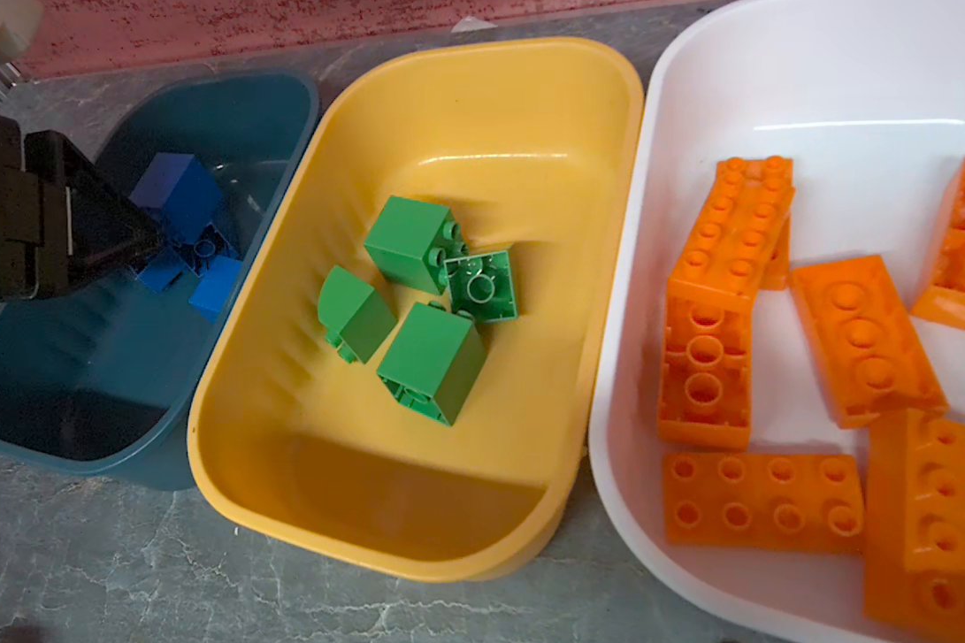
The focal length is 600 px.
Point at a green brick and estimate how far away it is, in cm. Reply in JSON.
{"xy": [433, 362], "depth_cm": 26.4}
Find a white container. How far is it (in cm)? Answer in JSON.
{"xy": [876, 78], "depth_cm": 26.3}
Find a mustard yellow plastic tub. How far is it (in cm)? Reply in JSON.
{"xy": [498, 129], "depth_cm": 33.6}
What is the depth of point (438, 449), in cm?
27.8
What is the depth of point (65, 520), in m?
0.340
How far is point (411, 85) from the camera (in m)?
0.330
